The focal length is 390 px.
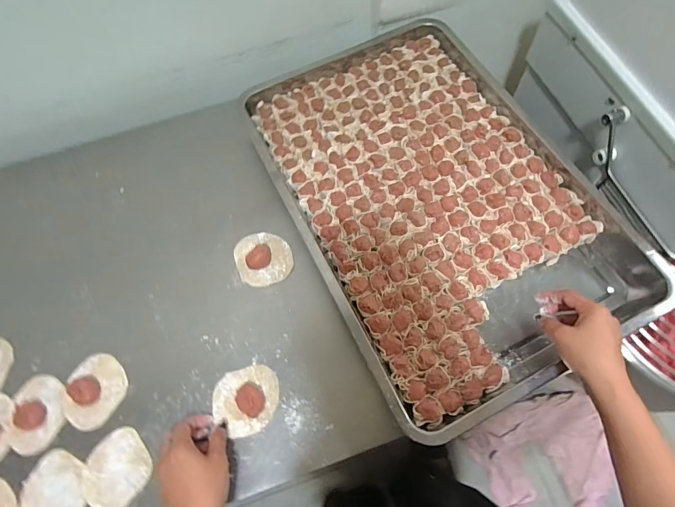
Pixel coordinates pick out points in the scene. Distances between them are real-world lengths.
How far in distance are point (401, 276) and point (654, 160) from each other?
0.42 metres

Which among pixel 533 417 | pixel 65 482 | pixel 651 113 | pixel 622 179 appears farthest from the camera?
pixel 533 417

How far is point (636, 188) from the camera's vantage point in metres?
0.60

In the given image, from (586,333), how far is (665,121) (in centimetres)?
35.7

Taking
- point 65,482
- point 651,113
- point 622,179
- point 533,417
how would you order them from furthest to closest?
point 533,417, point 622,179, point 651,113, point 65,482

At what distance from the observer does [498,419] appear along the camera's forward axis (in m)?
1.16

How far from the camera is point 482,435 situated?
114.1 cm

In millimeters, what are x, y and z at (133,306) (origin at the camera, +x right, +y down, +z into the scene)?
(-287, 75, 561)

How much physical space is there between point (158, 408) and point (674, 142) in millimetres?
772

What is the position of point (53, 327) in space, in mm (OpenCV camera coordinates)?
(-393, 102, 553)

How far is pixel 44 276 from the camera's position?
577mm

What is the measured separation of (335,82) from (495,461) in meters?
1.10

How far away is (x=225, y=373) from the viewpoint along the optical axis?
1.679ft

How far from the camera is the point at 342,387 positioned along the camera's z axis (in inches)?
19.50

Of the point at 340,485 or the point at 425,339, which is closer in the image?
the point at 425,339

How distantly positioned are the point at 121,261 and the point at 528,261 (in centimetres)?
58.2

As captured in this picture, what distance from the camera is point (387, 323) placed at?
49.0 cm

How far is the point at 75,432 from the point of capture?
499 mm

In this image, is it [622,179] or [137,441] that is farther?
[622,179]

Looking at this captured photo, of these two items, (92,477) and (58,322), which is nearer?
(92,477)

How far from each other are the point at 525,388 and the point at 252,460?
0.33 m

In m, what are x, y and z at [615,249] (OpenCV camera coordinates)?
(0.391, -0.006, 0.534)

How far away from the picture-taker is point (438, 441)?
415mm
